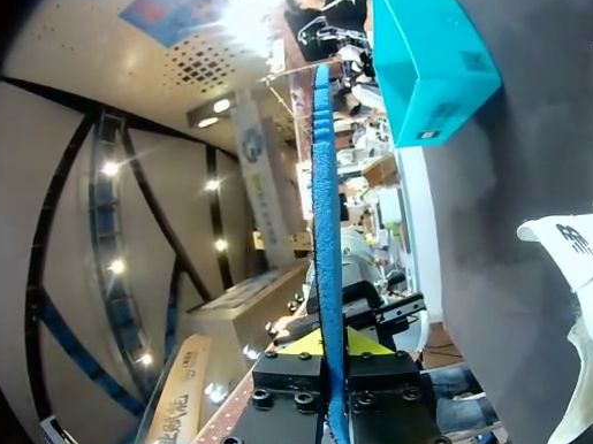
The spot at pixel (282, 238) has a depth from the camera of 763cm.
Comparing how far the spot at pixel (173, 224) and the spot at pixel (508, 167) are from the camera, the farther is the spot at pixel (173, 224).
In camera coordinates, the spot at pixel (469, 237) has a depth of 48cm.
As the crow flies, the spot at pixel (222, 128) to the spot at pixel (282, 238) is 398cm.
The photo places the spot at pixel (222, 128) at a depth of 689cm.
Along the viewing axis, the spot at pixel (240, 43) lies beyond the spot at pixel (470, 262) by 444cm.
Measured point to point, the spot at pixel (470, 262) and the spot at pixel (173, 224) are 692cm apart.
